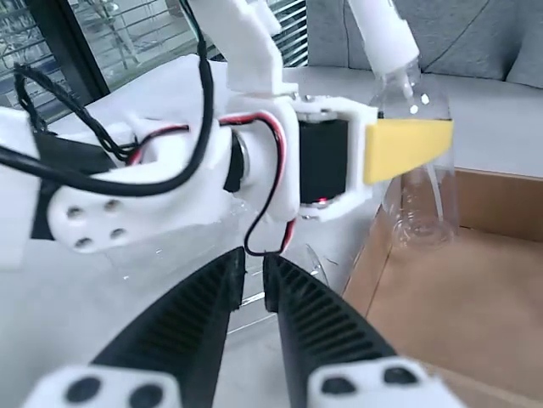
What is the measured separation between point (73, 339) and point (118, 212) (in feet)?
0.689

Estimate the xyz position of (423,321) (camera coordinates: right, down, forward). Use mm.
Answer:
(89, 72, 235)

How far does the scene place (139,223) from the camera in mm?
122

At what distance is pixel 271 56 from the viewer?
0.137 meters

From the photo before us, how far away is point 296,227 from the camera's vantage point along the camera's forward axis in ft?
1.064

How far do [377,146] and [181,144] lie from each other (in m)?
0.073

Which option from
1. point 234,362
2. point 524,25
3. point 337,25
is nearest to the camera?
point 234,362

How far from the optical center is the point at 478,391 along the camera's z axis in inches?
6.14

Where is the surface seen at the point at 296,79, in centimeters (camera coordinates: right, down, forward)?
(2.5, -17.6, 54.1)

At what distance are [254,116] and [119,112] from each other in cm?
51.6

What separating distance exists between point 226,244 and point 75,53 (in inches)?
19.10

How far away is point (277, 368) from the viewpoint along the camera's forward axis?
0.767ft

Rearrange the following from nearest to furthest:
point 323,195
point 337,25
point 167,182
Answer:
point 167,182, point 323,195, point 337,25

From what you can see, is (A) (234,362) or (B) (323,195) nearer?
(B) (323,195)

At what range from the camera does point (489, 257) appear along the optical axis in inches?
10.33

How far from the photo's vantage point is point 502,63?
381 mm

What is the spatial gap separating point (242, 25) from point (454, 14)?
0.296 m

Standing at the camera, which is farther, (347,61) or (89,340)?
(347,61)

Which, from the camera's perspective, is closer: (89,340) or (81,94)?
(89,340)

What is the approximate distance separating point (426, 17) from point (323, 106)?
29.1cm

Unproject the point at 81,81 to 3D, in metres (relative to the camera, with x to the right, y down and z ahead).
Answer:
(-0.325, -0.202, 0.632)

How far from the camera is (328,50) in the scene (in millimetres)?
499

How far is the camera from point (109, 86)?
67.1cm
